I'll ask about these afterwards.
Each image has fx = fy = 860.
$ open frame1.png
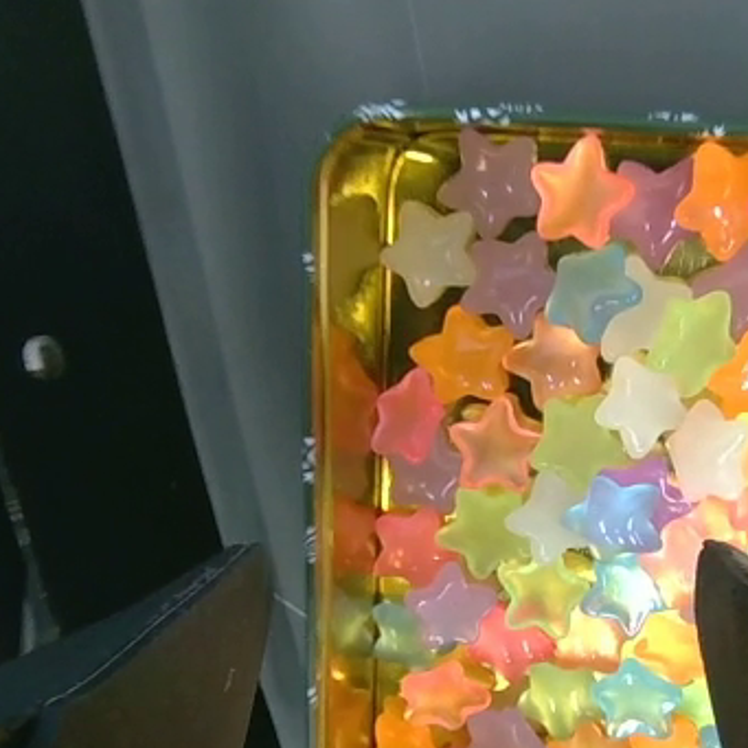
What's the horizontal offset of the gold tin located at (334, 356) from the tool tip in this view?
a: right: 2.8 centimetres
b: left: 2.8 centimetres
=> b
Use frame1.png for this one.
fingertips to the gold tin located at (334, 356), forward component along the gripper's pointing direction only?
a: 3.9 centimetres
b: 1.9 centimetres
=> a
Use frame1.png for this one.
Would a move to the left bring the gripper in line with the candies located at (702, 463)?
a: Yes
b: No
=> b
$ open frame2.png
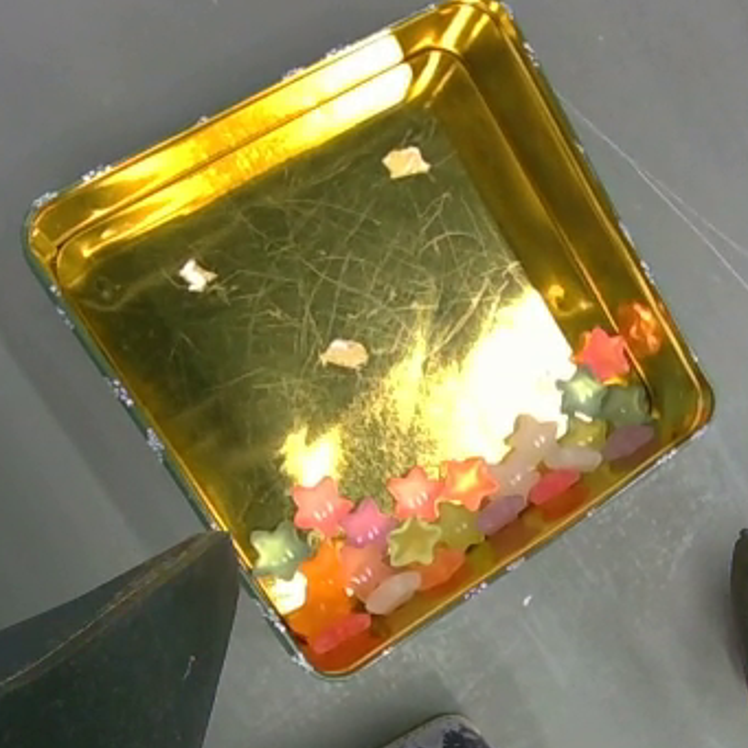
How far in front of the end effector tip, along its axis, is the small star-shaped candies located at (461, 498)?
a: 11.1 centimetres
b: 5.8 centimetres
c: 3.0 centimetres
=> a
